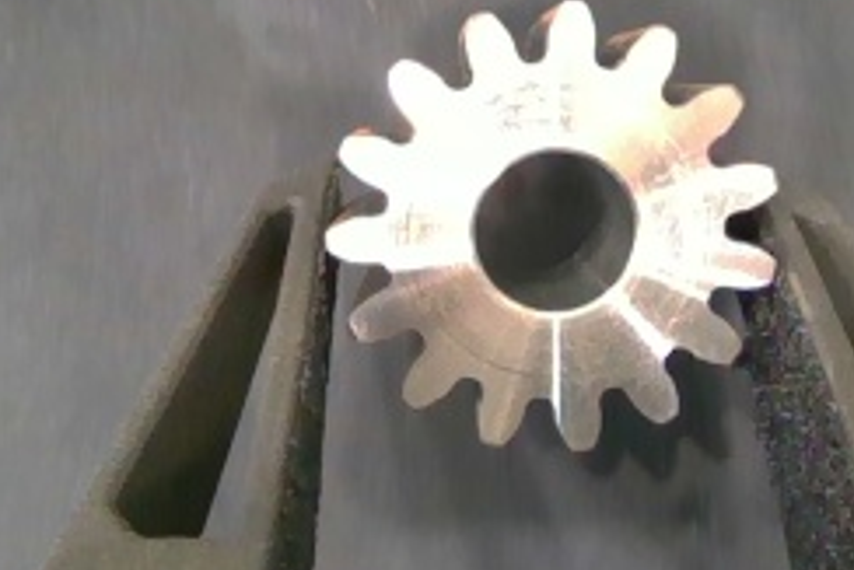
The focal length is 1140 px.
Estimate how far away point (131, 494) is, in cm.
8.1
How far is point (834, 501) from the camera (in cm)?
9.0
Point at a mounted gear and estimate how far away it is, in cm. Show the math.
Position in the image: (558, 288)
Edge pixels: (538, 397), (569, 6)
Size in pixels = √((569 - 538)² + (397 - 6)²) = 392 px
True size ≈ 3.9 cm
Depth = focal length · true size / size in pixels = 1140 · 3.9 / 392 = 11.3 cm
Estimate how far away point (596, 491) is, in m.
0.153
